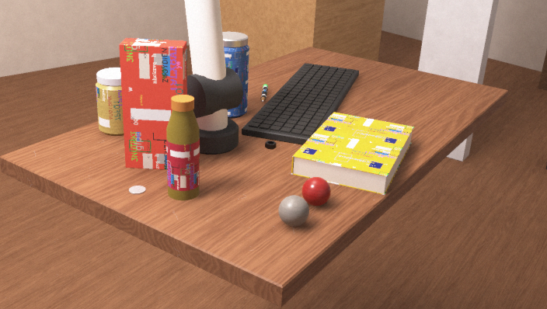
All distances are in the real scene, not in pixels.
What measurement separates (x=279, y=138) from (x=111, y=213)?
33.3cm

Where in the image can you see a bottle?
(182, 150)

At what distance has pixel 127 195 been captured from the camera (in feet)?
2.81

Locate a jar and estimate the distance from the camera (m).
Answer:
(109,102), 1.005 m

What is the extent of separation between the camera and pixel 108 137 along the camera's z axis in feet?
3.38

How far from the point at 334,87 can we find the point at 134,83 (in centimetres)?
52.5

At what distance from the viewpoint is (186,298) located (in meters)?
1.81

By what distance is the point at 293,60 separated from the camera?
1501mm

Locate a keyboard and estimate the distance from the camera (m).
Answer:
(302, 104), 1.173 m

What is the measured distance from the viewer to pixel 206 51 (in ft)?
3.09

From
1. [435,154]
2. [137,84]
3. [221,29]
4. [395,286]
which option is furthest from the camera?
[395,286]

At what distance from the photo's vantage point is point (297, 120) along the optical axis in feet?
3.60

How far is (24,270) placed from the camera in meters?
1.89

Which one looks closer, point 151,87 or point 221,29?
point 151,87

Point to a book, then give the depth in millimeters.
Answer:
[354, 152], 948 millimeters

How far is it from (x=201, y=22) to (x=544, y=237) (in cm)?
175.0

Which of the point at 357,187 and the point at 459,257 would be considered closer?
the point at 357,187

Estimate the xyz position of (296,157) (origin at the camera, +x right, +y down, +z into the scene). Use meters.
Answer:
(0.034, 0.004, 0.924)

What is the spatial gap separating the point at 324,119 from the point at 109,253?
1.14m

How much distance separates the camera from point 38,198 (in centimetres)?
229.1

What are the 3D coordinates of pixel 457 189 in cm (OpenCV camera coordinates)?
(74.9, 14.4, 251.9)
